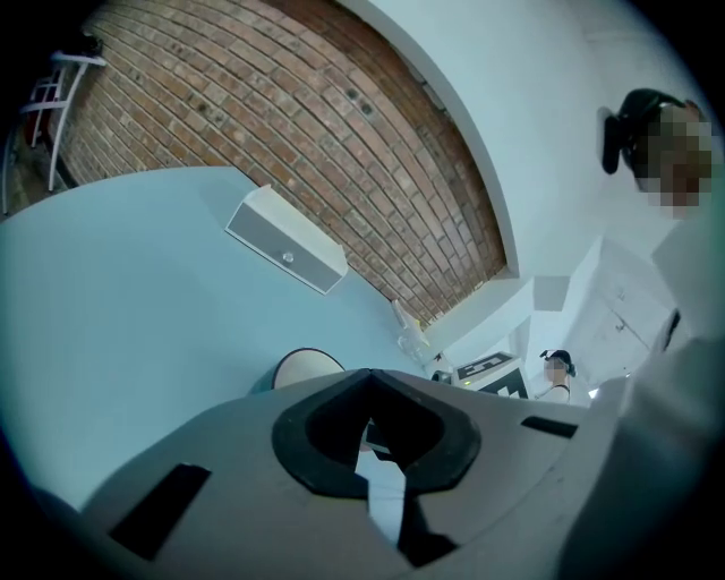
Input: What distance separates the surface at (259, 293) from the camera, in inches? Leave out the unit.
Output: 9.4
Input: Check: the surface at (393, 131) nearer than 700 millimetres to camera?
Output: Yes.
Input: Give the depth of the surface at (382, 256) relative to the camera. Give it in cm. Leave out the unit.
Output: 70.8
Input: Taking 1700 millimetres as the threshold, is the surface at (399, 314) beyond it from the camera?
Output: No.
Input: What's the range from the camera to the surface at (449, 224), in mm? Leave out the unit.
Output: 676
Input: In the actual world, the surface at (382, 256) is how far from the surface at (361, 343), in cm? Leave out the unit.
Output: 42.8
